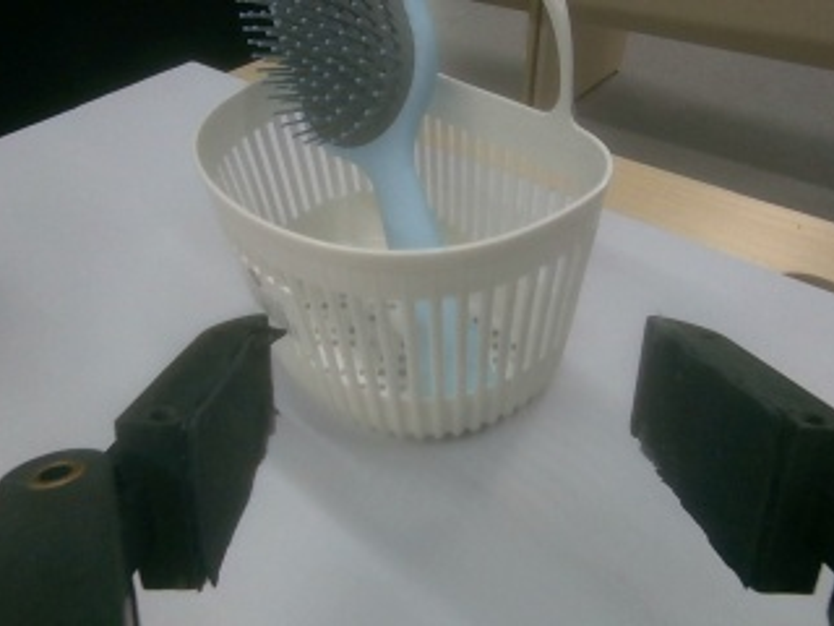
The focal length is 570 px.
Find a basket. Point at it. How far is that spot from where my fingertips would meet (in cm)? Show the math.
Where the fingertips would meet: at (447, 345), depth ≈ 11.2 cm
Basket: at (413, 290), depth ≈ 17.2 cm
Ahead = object depth − fingertip depth = 17.2 − 11.2 = 6.0 cm
Right of the fingertips ≈ -0.6 cm
Down from the fingertips ≈ -1.3 cm
Distance = √(ahead² + right² + down²) = √(6.0² + (-0.6)² + (-1.3)²) = 6.2 cm
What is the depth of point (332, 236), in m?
0.31
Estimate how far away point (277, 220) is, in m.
0.28
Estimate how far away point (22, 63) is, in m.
0.52
